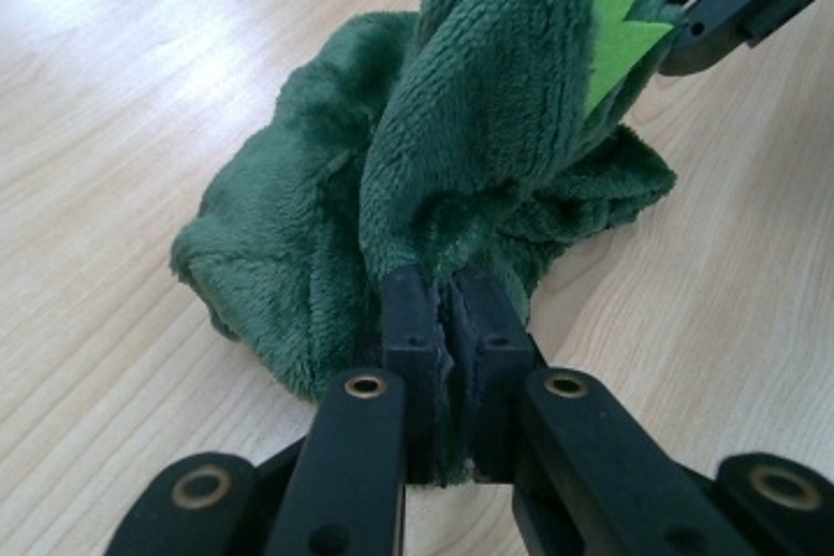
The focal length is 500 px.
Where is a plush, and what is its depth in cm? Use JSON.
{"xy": [443, 156], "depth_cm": 9.9}
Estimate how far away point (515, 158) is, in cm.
9.9
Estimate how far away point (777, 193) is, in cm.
19.8
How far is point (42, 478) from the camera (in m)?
0.155
